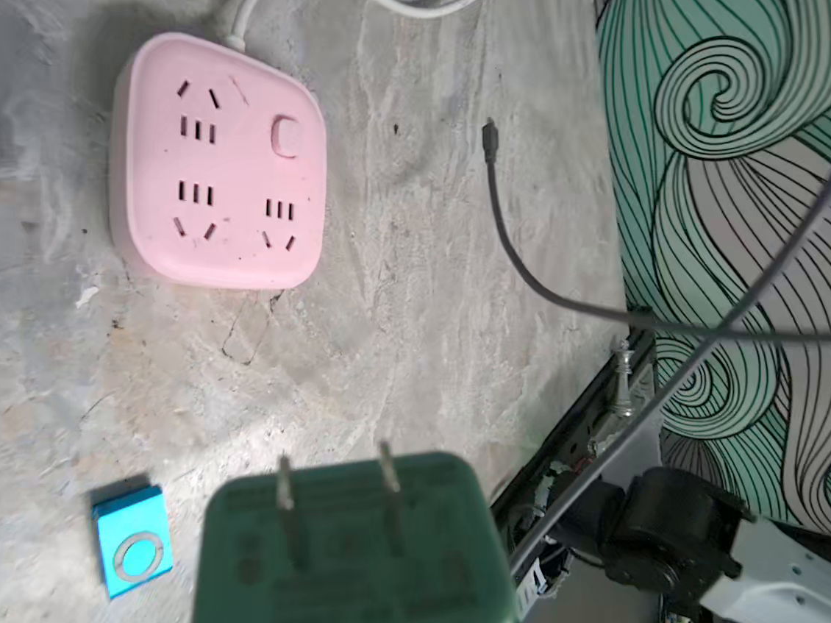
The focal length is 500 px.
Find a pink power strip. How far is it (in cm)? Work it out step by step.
Location: (219, 125)
Edge pixels: (110, 152), (326, 172)
Apparent size = √((326 − 110)² + (172 − 152)²) = 217 px
Real size ≈ 10.0 cm
Depth = focal length × real size / apparent size = 500 × 10.0 / 217 = 23.0 cm
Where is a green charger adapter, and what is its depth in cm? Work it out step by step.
Location: (357, 600)
Edge pixels: (193, 620), (511, 585)
Apparent size = √((511 − 193)² + (620 − 585)²) = 320 px
Real size ≈ 4.2 cm
Depth = focal length × real size / apparent size = 500 × 4.2 / 320 = 6.6 cm
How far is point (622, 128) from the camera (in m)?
0.580
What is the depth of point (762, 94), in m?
0.485
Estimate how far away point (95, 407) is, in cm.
22.0
